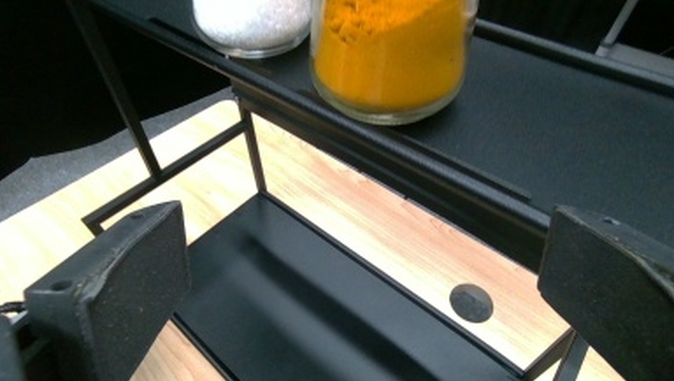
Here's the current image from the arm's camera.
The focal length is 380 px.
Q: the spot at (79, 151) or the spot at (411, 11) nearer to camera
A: spot at (411, 11)
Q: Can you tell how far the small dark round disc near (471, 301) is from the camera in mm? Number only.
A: 422
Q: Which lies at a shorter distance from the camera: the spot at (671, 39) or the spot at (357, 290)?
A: spot at (357, 290)
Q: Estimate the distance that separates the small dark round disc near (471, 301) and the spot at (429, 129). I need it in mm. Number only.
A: 317
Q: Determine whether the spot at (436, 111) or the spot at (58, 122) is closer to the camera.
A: spot at (436, 111)
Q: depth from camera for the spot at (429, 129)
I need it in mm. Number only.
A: 163
